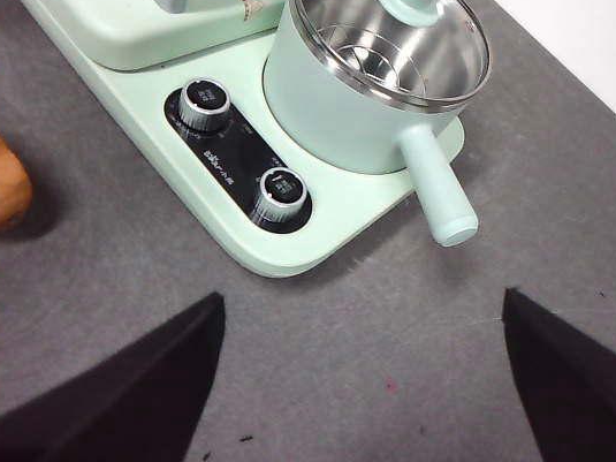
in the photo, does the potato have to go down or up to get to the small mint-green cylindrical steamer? up
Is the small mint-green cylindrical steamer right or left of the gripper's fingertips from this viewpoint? right
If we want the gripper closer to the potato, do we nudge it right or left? left
